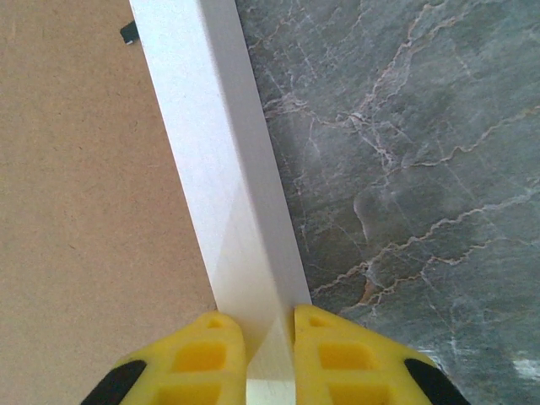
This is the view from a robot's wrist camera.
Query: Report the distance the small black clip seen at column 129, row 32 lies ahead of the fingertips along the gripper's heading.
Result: Close to 2 in.
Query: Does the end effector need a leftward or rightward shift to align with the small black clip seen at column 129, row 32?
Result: Confirmed: left.
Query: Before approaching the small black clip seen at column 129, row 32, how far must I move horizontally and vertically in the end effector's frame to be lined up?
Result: Shift 2 in to the left and 3 in up.
